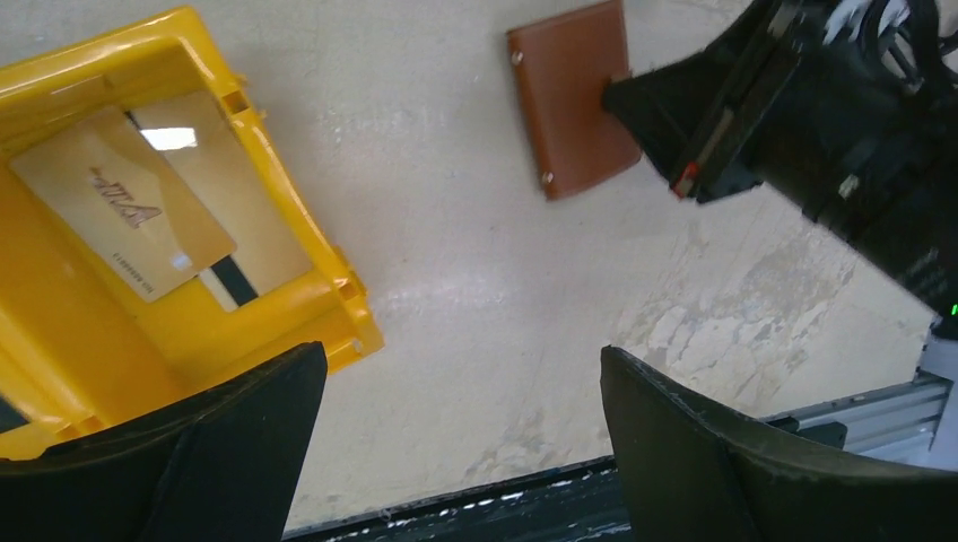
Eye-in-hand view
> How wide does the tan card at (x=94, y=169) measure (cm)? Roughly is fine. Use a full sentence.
The estimated width of the tan card at (x=94, y=169) is 5 centimetres.
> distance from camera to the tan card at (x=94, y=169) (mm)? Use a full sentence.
Seen from the camera, the tan card at (x=94, y=169) lies at a depth of 229 millimetres.
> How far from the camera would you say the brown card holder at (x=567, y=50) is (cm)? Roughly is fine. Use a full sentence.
The brown card holder at (x=567, y=50) sits 29 centimetres from the camera.
